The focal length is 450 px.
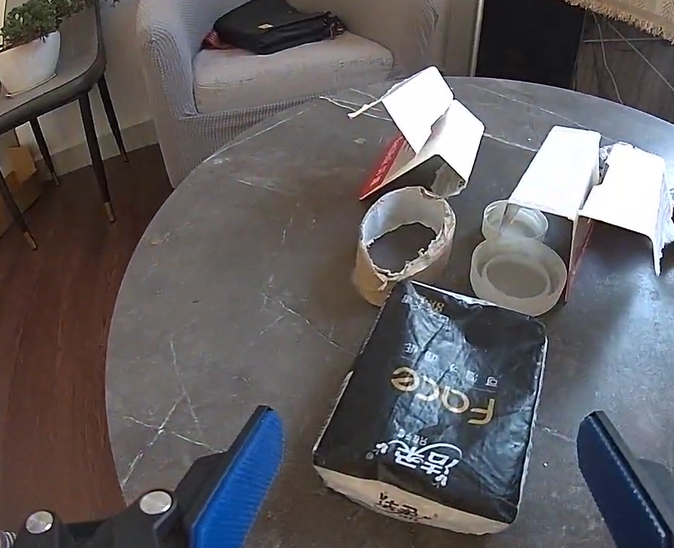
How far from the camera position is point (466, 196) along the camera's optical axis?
0.740 ft

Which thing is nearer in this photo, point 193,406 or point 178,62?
point 193,406

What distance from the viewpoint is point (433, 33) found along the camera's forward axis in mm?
947

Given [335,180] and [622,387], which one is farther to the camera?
[335,180]

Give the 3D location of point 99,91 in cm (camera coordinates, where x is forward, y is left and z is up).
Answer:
(124.4, 82.1, 60.1)

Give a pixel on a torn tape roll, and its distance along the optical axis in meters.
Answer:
(405,244), 0.199 meters

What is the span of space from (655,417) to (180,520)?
15.2 centimetres

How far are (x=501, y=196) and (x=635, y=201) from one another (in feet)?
0.298

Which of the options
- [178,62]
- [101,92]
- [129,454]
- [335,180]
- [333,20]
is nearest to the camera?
[129,454]

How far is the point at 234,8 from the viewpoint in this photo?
3.870ft

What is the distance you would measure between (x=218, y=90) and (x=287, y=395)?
35.85 inches

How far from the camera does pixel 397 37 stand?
0.967m

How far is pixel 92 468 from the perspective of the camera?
649mm

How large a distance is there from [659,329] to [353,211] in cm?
15.5

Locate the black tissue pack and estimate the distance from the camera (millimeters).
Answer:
(438,403), 115 millimeters

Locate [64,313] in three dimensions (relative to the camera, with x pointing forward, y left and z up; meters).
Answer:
(0.929, 0.671, -0.084)

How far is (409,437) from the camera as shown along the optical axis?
10.7 centimetres

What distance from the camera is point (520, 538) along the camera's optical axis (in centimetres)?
10.2

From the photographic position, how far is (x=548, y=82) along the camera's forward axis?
57.18 inches
